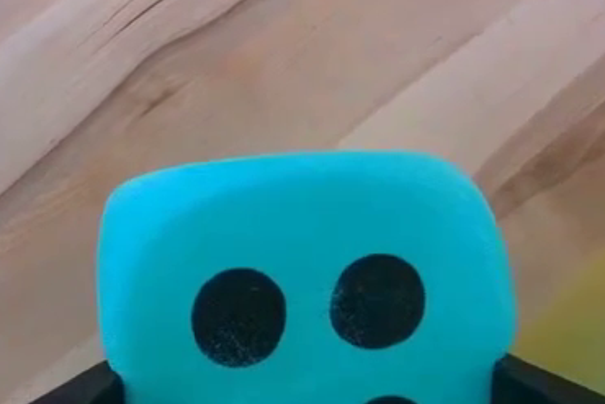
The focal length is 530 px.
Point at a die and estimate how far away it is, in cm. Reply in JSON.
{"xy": [304, 291], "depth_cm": 9.1}
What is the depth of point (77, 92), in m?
0.163
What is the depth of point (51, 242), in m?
0.165
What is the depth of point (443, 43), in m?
0.170
